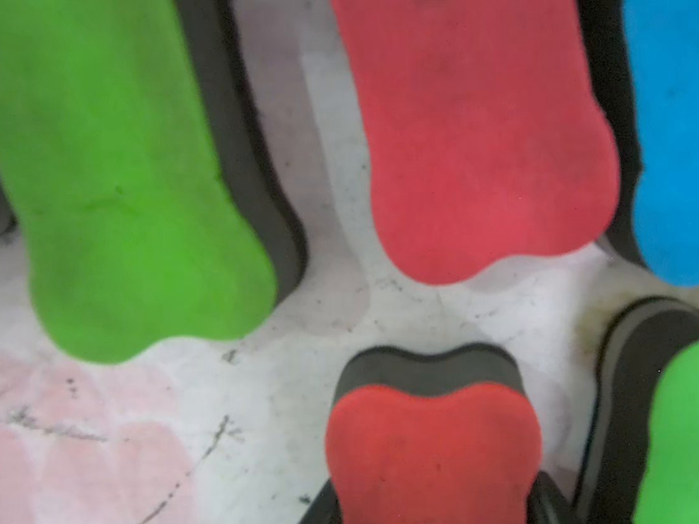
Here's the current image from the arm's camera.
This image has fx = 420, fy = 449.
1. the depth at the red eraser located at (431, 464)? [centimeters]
7.2 cm
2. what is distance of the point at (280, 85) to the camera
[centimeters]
8.0 cm
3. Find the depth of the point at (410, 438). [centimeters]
7.2 cm
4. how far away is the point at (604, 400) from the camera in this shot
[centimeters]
7.9 cm
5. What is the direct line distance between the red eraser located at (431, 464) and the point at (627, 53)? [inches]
2.7 in
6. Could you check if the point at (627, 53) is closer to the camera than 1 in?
No
